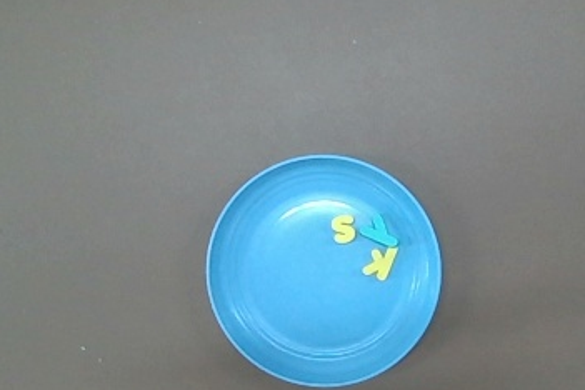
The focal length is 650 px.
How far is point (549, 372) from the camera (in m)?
0.58
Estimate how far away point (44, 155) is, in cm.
55.9
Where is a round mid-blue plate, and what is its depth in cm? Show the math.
Position in the image: (324, 257)
Edges: (207, 270), (440, 270)
Span in pixels = 440 − 207 = 233 px
Actual span ≈ 19.6 cm
Depth = focal length × actual span ÷ span in pixels = 650 × 19.6 ÷ 233 = 54.7 cm
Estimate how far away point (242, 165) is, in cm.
56.0
